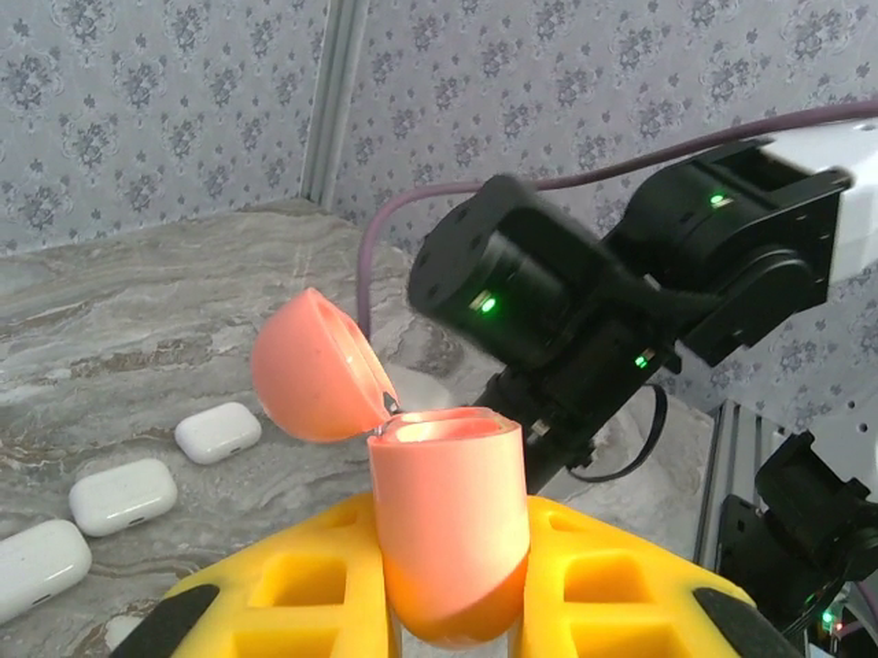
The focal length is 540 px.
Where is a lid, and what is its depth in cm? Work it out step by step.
Location: (324, 390)
Opposite edges: (277, 311), (352, 436)
Size in the image = √((352 − 277)² + (436 − 311)²) = 146 px
Physical size ≈ 1.9 cm
Distance from the camera = focal length × physical size ÷ size in the image = 540 × 1.9 ÷ 146 = 7.0 cm
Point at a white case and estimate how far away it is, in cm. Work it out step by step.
Location: (129, 494)
Opposite edges: (113, 467), (132, 525)
Size in the image = √((132 − 113)² + (525 − 467)²) = 61 px
Physical size ≈ 4.1 cm
Distance from the camera = focal length × physical size ÷ size in the image = 540 × 4.1 ÷ 61 = 36.3 cm
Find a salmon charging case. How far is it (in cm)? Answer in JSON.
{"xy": [449, 492], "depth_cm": 6.4}
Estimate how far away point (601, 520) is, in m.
0.479
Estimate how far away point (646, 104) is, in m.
0.666
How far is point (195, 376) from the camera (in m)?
0.481
